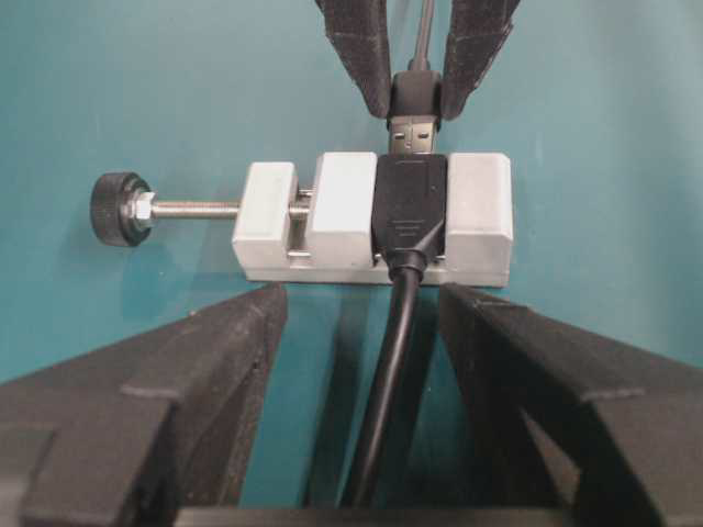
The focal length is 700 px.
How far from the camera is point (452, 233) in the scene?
0.146 meters

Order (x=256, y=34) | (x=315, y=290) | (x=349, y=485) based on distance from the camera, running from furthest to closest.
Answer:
(x=256, y=34), (x=315, y=290), (x=349, y=485)

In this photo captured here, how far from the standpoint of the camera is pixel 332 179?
0.160 metres

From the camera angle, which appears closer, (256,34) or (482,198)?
(482,198)

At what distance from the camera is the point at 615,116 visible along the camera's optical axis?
19.6 cm

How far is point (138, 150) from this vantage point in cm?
20.8

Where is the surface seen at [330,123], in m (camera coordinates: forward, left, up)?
(0.206, 0.003, 0.040)

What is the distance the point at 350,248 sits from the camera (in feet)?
0.515

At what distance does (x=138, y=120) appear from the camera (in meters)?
0.215

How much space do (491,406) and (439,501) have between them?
3.0 centimetres

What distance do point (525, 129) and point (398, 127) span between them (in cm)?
4.8

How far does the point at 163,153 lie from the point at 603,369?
0.506 ft

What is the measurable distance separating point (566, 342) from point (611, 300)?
0.073m

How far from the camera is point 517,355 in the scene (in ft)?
0.337

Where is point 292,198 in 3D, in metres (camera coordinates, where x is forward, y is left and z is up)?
(0.169, 0.011, 0.015)

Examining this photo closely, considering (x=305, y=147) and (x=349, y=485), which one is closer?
(x=349, y=485)

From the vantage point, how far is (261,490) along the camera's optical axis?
0.148 m

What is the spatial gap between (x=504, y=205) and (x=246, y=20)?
0.131m

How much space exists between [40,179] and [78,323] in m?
0.054

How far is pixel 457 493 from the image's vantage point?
0.143m

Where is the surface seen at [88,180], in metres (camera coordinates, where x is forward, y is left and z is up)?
(0.203, 0.073, 0.023)

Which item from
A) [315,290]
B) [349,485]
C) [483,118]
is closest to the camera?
[349,485]

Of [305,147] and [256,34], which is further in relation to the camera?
[256,34]
